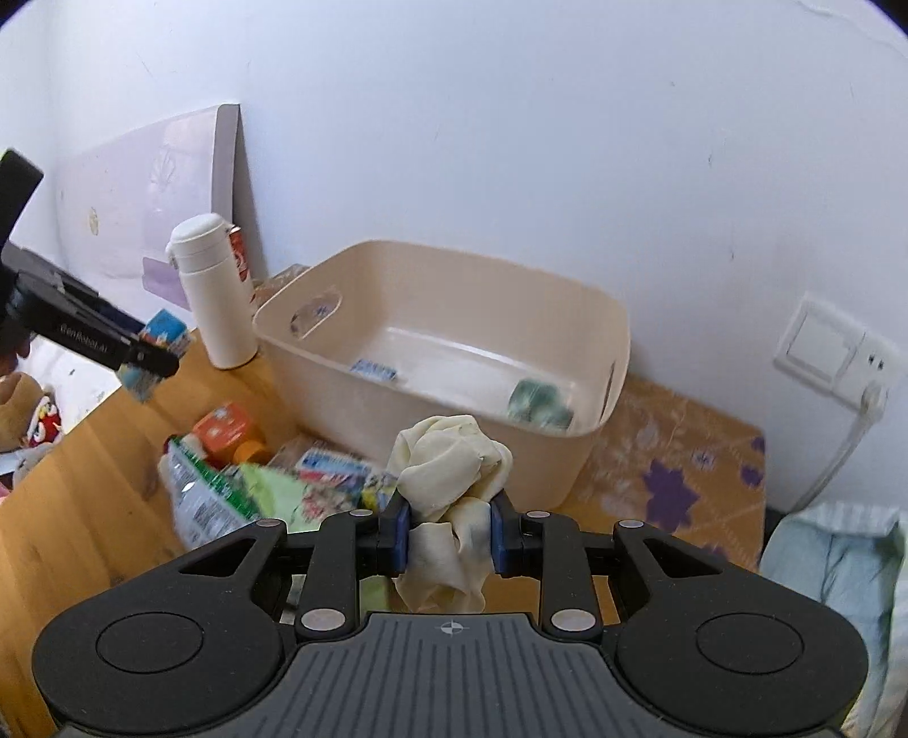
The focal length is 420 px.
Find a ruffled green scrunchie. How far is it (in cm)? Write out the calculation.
Position in the image: (537, 401)
Edge pixels: (510, 397), (573, 412)
Span in pixels = sqrt((573 - 510)**2 + (412 - 397)**2) = 65 px
Actual span ~ 6.1 cm
Distance from the camera = focal length * actual span / span in pixels = 420 * 6.1 / 65 = 39.4 cm
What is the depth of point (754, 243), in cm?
30.8
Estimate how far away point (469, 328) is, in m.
0.465
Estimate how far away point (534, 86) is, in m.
0.322
